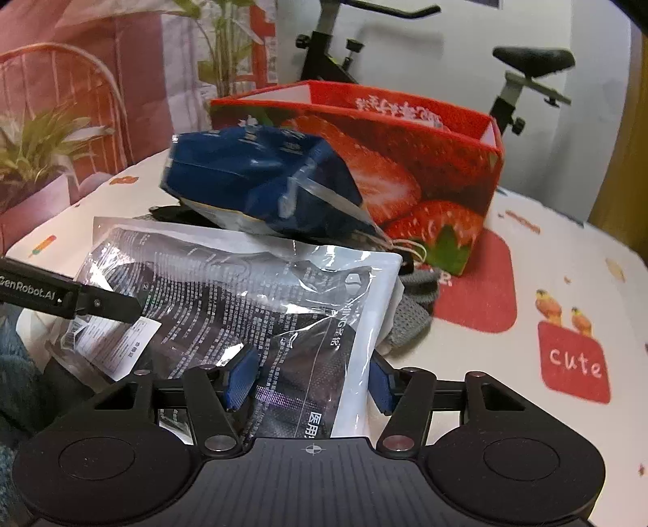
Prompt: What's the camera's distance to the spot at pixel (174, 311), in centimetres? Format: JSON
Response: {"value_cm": 16.8}

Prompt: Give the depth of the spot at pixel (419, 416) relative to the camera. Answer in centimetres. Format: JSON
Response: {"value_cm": 6.4}

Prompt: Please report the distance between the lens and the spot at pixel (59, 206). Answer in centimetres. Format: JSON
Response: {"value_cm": 36.2}

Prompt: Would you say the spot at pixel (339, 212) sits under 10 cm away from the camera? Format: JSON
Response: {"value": false}

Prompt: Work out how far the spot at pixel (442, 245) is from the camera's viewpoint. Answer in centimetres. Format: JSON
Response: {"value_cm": 25.4}

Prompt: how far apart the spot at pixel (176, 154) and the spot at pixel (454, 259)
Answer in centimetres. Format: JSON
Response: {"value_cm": 24.9}

